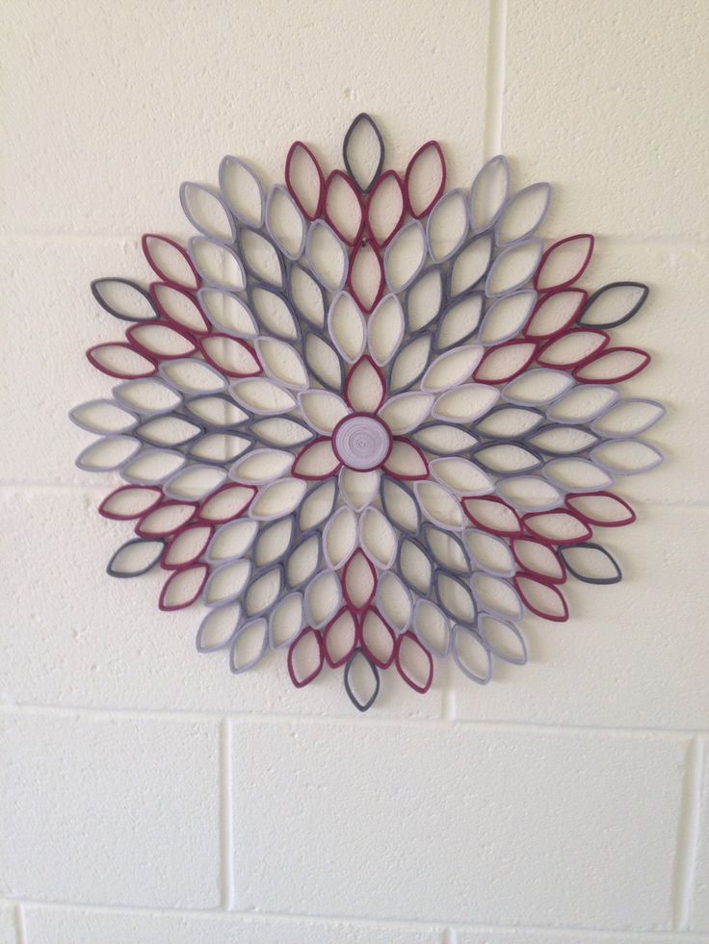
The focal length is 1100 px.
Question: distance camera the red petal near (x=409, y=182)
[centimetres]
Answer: The red petal near (x=409, y=182) sits about 88.7 centimetres away.

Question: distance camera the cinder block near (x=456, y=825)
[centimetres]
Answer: The cinder block near (x=456, y=825) sits about 97.1 centimetres away.

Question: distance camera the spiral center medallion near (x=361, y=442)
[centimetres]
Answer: The spiral center medallion near (x=361, y=442) sits about 89.8 centimetres away.

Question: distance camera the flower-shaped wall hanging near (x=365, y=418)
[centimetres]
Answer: The flower-shaped wall hanging near (x=365, y=418) sits about 89.7 centimetres away.

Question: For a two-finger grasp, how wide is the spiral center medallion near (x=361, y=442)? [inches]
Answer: It measures about 1.9 inches.

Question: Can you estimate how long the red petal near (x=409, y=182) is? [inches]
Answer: Best guess, 2.5 inches.

